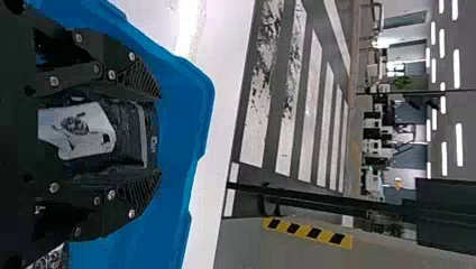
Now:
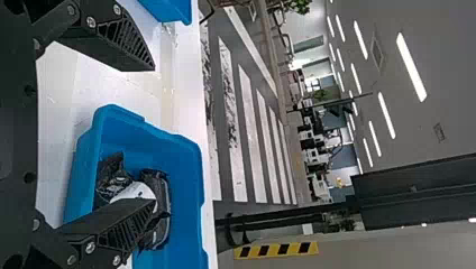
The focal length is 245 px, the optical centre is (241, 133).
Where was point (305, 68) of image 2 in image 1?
[392, 49]
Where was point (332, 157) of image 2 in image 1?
[397, 154]
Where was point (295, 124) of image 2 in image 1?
[363, 109]
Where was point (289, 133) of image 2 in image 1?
[353, 117]
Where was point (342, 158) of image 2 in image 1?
[409, 158]
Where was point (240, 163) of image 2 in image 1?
[291, 135]
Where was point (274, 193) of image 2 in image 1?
[320, 175]
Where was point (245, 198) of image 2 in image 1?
[287, 172]
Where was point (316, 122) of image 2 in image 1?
[388, 112]
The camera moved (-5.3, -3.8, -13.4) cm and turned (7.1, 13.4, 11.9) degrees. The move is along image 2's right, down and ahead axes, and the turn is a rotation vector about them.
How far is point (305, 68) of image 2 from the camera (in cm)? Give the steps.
Match in image 1: (392, 49)
Lens distortion: small
Without the rotation = (392, 49) rotated by (-7.1, -13.4, -11.9) degrees = (304, 68)
Shift in x = 304 - 305 = -1 px, too small to triangulate
Depth by eye ≈ 774.9 cm
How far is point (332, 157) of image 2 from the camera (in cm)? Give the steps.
Match in image 1: (397, 154)
Lens distortion: small
Without the rotation = (397, 154) rotated by (-7.1, -13.4, -11.9) degrees = (331, 157)
Shift in x = 331 - 332 = -1 px, too small to triangulate
Depth by eye ≈ 900.9 cm
